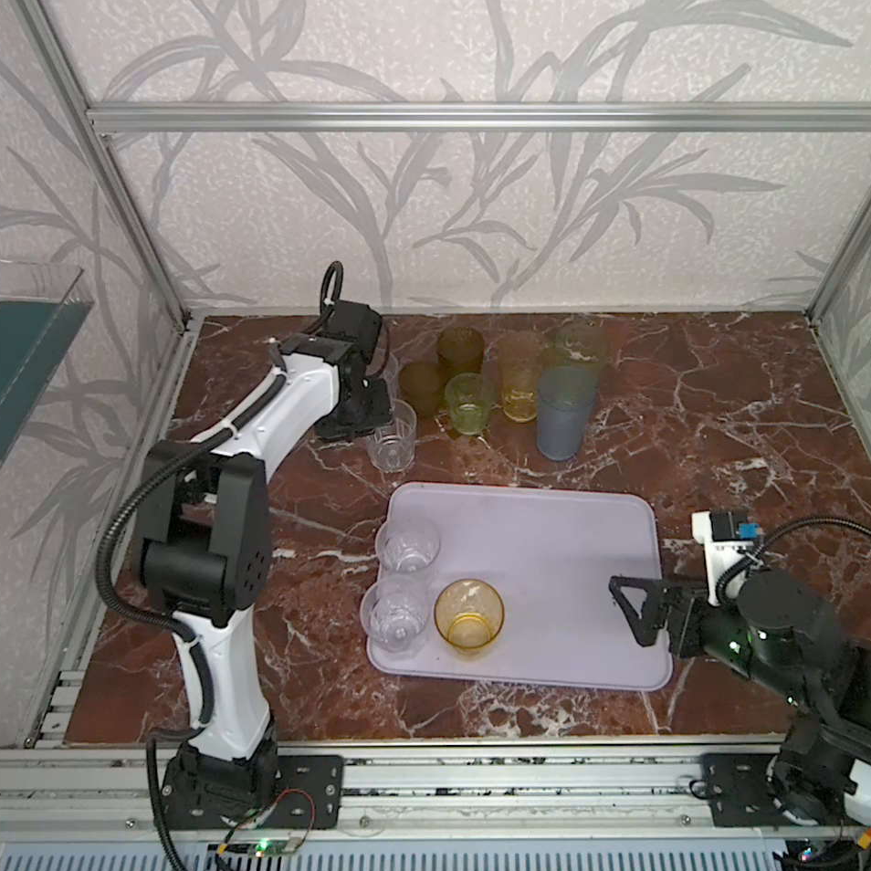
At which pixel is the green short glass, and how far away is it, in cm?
(470, 395), 107.2 cm
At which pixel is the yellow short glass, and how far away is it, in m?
(470, 613), 0.869 m
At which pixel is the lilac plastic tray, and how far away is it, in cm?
(549, 553), 96.7 cm
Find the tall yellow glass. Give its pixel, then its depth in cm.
(517, 357), 104.8 cm
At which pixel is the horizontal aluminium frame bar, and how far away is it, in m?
(867, 119), 0.969 m
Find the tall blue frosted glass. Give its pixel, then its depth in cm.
(568, 391), 103.5 cm
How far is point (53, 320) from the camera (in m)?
0.723
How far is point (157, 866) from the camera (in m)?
0.712
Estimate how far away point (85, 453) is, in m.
1.001
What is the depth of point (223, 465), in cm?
54.1
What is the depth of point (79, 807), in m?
0.747
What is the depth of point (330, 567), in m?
0.926
